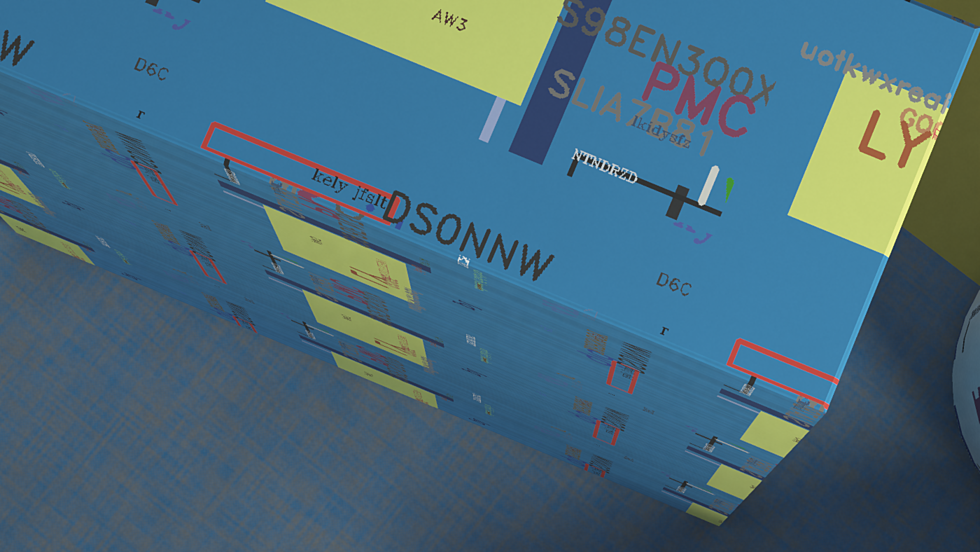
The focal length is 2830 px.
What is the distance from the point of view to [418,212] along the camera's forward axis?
40.5cm

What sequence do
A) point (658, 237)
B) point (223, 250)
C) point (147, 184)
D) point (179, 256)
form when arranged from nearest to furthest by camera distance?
point (658, 237), point (147, 184), point (223, 250), point (179, 256)

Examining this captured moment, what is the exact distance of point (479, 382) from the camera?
21.05 inches

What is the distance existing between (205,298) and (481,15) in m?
0.20

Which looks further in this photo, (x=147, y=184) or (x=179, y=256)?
(x=179, y=256)

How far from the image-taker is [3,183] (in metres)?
0.54

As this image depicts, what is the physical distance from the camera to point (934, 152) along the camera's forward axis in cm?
62.3

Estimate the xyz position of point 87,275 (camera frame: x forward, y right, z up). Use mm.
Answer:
(619, -88, 0)

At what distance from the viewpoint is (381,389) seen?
0.61 metres

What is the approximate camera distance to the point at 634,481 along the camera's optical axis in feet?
1.94

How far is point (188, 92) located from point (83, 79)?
0.01 metres

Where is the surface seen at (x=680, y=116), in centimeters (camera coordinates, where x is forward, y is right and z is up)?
(40.7, 2.7, 2.3)

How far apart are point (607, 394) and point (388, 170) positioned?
86 mm

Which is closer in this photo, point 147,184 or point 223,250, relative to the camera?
point 147,184

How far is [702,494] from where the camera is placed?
563mm

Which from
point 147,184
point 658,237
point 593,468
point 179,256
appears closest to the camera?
point 658,237

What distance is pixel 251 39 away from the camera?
0.41 m

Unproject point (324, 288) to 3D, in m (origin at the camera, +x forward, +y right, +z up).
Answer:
(0.496, -0.029, -0.002)

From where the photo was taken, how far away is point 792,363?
1.315ft

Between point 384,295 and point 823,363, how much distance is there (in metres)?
0.10

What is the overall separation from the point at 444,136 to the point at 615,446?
0.15m
